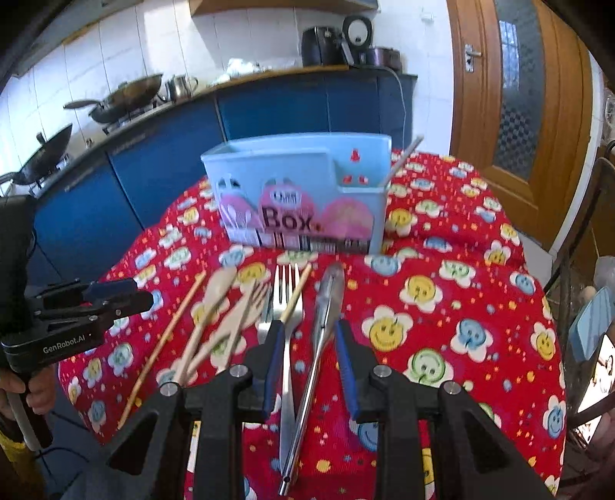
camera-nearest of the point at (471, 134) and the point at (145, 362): the point at (145, 362)
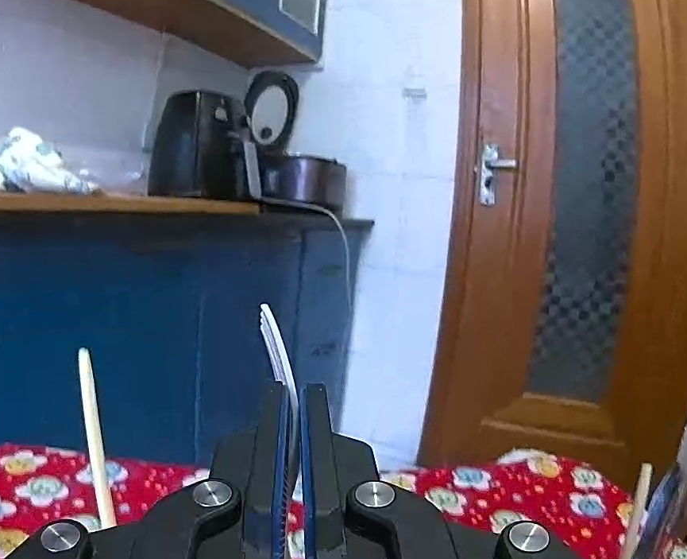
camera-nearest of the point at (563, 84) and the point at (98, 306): the point at (98, 306)
